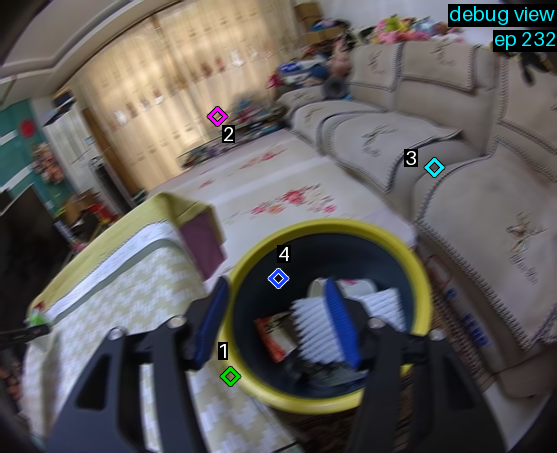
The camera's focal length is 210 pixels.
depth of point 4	30.1 centimetres
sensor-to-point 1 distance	16.8 centimetres
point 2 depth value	241.0 centimetres
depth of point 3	62.3 centimetres
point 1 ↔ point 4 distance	15.8 centimetres
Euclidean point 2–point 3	254.9 centimetres
